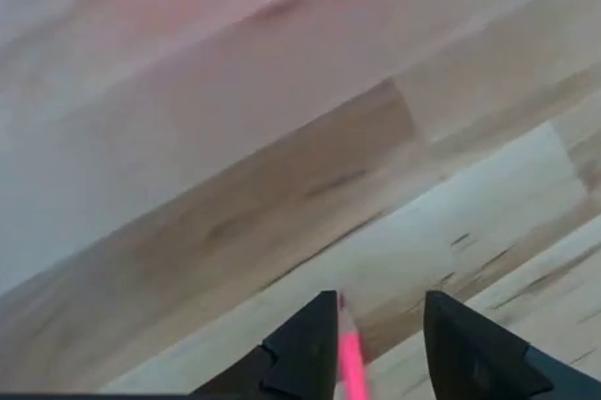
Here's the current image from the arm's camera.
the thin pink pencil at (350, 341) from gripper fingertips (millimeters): 54
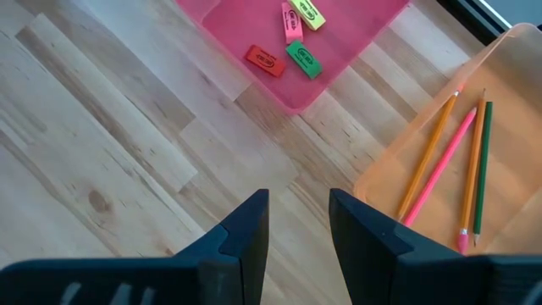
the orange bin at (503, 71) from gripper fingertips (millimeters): 374
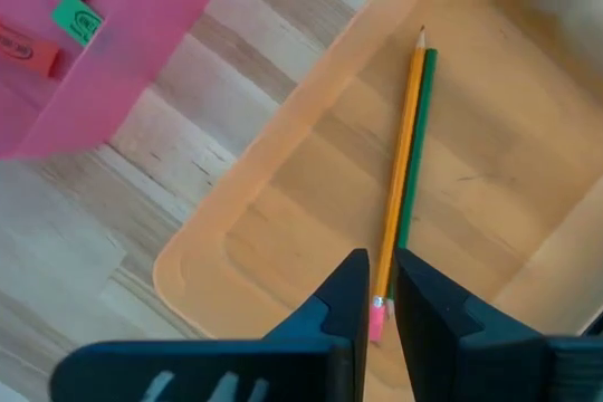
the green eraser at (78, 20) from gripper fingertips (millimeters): 244
